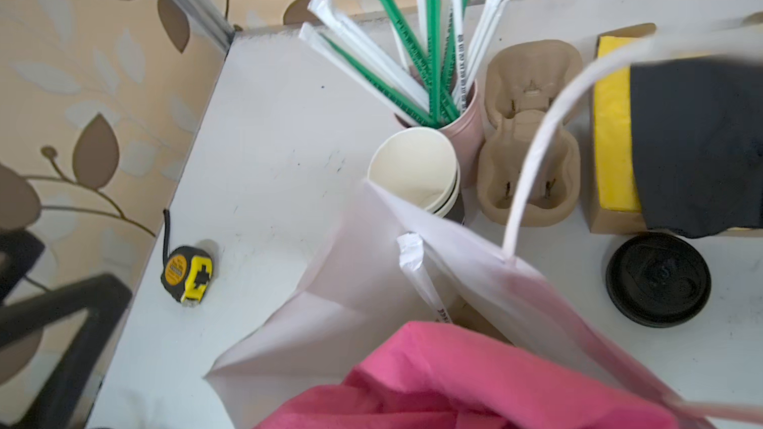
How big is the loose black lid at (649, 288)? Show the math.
Real size ≈ 8.8 cm
Endpoints: (624, 314), (692, 246)
Apparent size = √((692 − 624)² + (314 − 246)²) = 96 px
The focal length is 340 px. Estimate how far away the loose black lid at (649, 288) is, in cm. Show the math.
Distance = focal length × real size / apparent size = 340 × 8.8 / 96 = 31.2 cm
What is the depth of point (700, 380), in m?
0.317
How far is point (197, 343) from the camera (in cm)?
48.4
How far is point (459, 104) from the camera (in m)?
0.377
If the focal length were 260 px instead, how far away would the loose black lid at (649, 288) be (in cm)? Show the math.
Distance = focal length × real size / apparent size = 260 × 8.8 / 96 = 23.8 cm
